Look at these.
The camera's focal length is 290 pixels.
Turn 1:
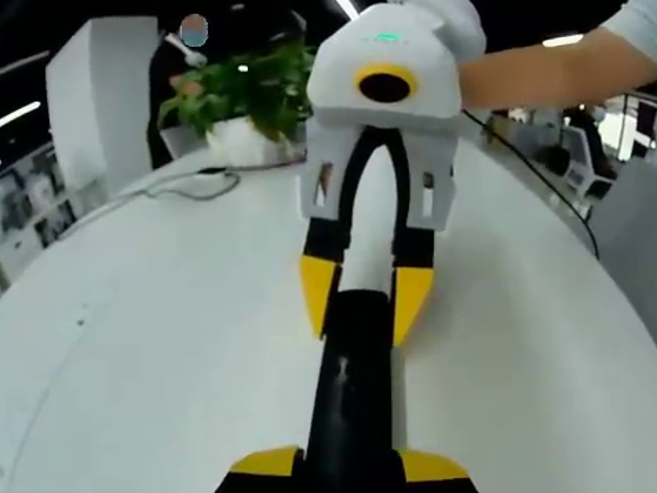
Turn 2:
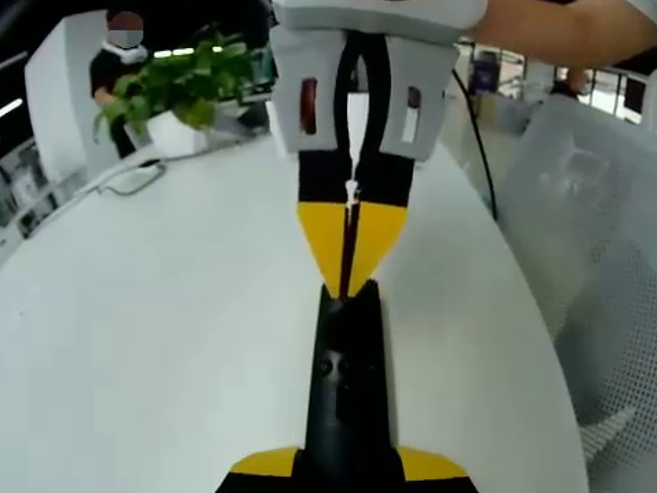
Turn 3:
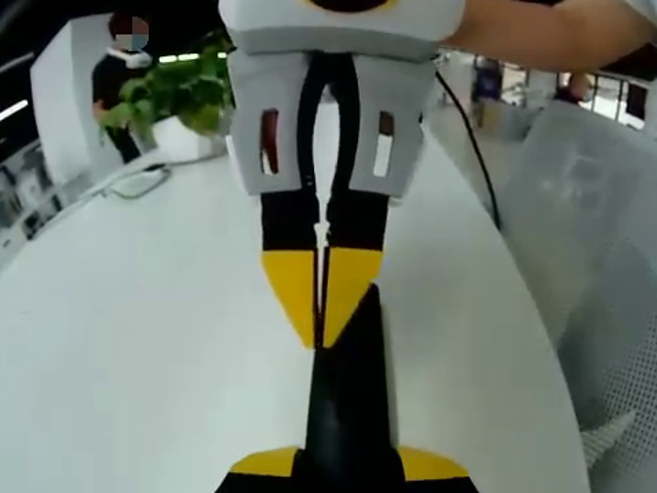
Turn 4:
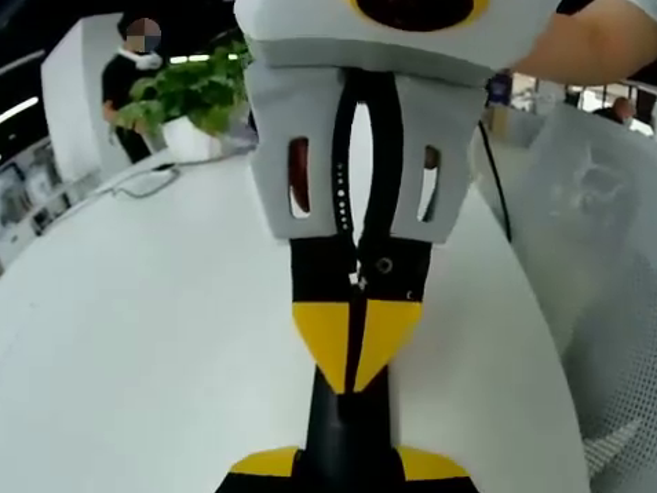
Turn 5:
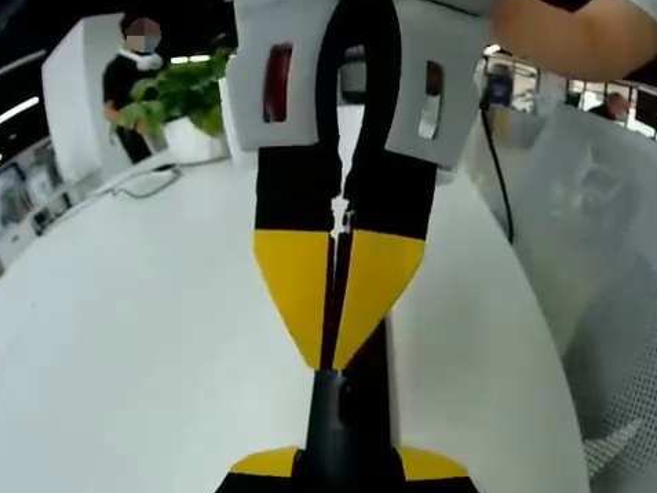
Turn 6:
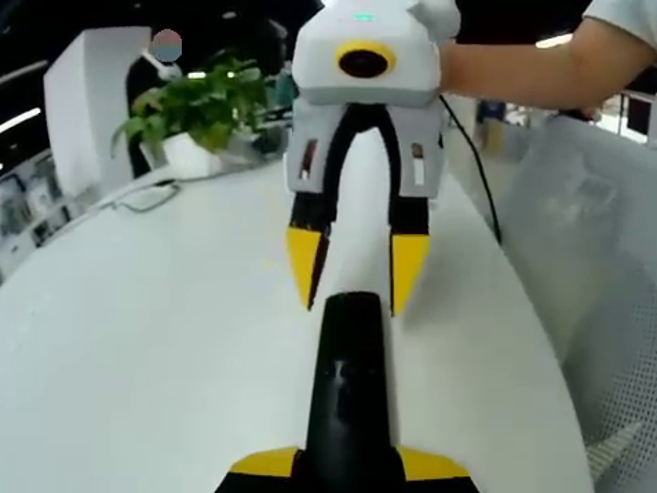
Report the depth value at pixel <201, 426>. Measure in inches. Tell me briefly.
The depth of pixel <201, 426> is 5 inches.

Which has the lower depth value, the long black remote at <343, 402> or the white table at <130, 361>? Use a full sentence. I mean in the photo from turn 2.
Of the long black remote at <343, 402> and the white table at <130, 361>, the lower depth value goes to the long black remote.

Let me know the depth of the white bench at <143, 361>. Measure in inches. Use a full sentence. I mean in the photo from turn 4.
Along the camera's viewing axis, the white bench at <143, 361> is 6 inches out.

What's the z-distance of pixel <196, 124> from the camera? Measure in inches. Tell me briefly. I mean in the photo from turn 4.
The depth at pixel <196, 124> is 23 inches.

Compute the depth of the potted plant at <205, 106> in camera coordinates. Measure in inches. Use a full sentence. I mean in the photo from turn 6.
The photo places the potted plant at <205, 106> at a depth of 22 inches.

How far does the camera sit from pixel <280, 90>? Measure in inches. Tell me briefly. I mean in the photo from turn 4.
The z-distance from the camera to pixel <280, 90> is 3 inches.

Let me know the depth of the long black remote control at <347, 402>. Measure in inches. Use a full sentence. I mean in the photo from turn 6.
The long black remote control at <347, 402> sits 5 inches from the camera.

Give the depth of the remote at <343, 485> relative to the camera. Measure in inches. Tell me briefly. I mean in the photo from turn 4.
The remote at <343, 485> is at a depth of 3 inches.

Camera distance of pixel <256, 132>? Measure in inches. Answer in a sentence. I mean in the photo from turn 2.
The distance from the camera to pixel <256, 132> comes out to 26 inches.

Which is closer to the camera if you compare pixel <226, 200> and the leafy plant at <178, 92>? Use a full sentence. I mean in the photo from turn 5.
Pixel <226, 200> and the leafy plant at <178, 92> differ in depth, and the closer of them is pixel <226, 200>.

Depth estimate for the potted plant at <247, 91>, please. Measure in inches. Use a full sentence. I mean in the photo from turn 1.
From where the picture was taken, the potted plant at <247, 91> is about 20 inches away.

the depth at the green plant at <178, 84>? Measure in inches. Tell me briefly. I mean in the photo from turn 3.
The depth of the green plant at <178, 84> is 19 inches.

